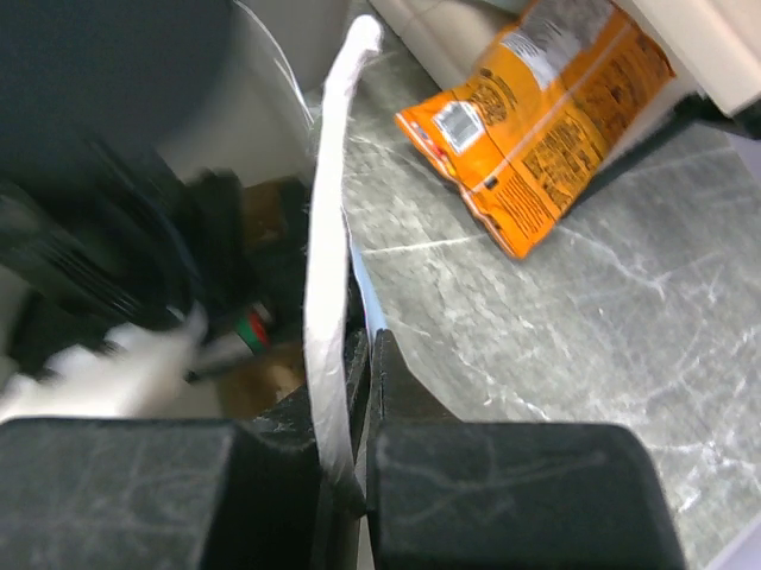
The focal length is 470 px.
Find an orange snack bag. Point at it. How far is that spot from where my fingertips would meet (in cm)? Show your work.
Where the fingertips would meet: at (372, 340), depth ≈ 14.9 cm
Orange snack bag: at (521, 135), depth ≈ 41.6 cm
Ahead = object depth − fingertip depth = 41.6 − 14.9 = 26.7 cm
Right of the fingertips ≈ 12.3 cm
Down from the fingertips ≈ -14.9 cm
Total distance = √(ahead² + right² + down²) = √(26.7² + 12.3² + (-14.9)²) = 33.0 cm
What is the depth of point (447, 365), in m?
0.43
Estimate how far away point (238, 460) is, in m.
0.03
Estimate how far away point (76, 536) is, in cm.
3.0
